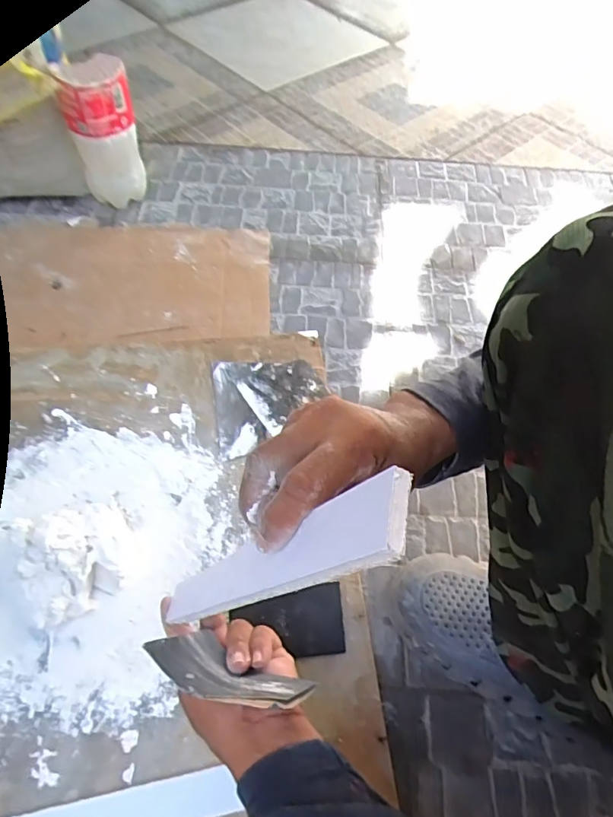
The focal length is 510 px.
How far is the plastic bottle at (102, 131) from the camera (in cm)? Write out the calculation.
Edge pixels: (90, 57), (120, 208)
Physical size ≈ 23.1 cm
Size in the image = sqrt((120 - 90)^2 + (208 - 57)^2) = 154 px
Distance = focal length * physical size / size in the image = 510 * 23.1 / 154 = 76.5 cm
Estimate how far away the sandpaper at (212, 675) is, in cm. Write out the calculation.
Edge pixels: (153, 640), (291, 707)
Physical size ≈ 10.9 cm
Size in the image = sqrt((291 - 153)^2 + (707 - 640)^2) = 153 px
Distance = focal length * physical size / size in the image = 510 * 10.9 / 153 = 36.3 cm
